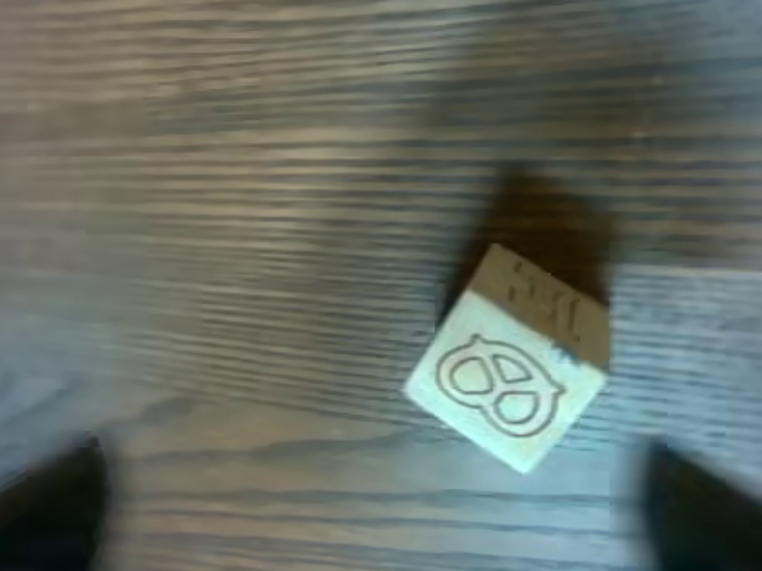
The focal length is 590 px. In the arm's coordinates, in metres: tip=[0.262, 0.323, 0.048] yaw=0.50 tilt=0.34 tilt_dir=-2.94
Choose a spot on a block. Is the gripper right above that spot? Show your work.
Block: at (508, 379)
Where the gripper would land: (413, 382)
Error right in the picture ≈ 0.019 m
Error up in the picture ≈ 0.005 m
Picture right, in the arm's axes = (cos(yaw), sin(yaw)) = (cos(0.50), sin(0.50)) = (0.878, 0.479)
Picture up, in the arm's axes = (-sin(yaw), cos(yaw)) = (-0.479, 0.878)
Move = error right × picture right + error up × picture up = 0.019 × (0.878, 0.479) + 0.005 × (-0.479, 0.878) = (0.014, 0.013) m
Goal = tip + move = (0.262, 0.323) + (0.014, 0.013) = (0.276, 0.336) m
Distance to move = √(0.014² + 0.013²) = 0.019 m
Lined up (within 0.02 m)? 0.019 < 0.02, so yes
